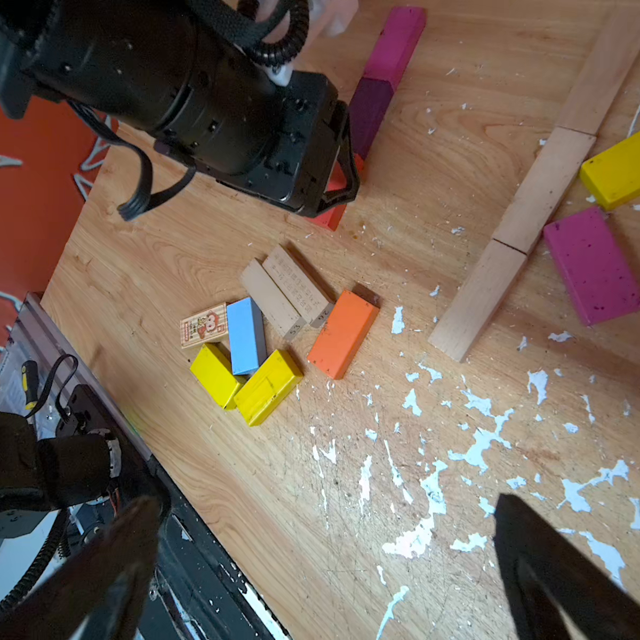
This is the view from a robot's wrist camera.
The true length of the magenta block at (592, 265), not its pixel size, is 0.06 metres.
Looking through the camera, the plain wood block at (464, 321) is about 0.23 metres away.
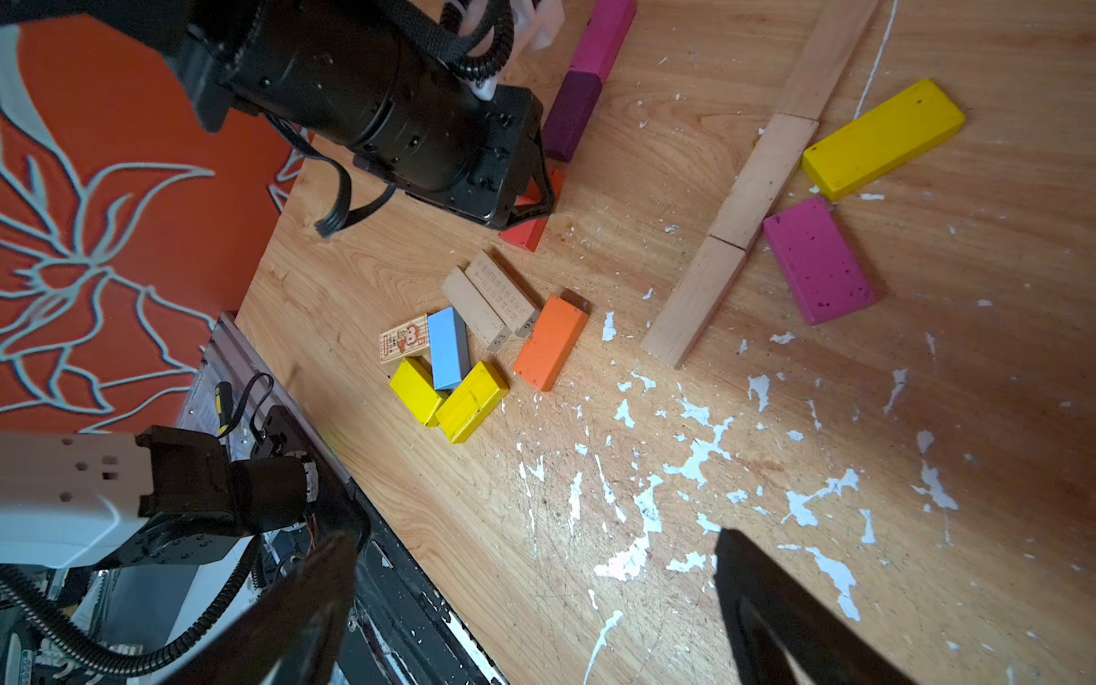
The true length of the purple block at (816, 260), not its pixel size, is 0.06 metres.
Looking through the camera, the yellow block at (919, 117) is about 0.19 metres away.
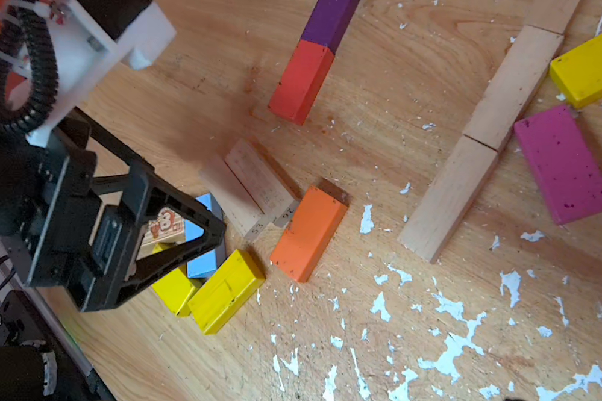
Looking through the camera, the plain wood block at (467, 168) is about 0.25 metres away.
